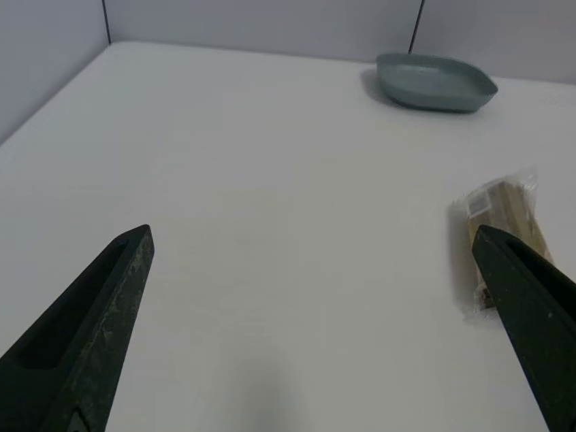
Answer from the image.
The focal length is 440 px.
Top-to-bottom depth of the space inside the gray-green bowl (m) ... 0.016 m
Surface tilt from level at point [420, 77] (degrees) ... 6 degrees
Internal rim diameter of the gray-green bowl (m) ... 0.129 m
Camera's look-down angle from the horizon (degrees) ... 37 degrees
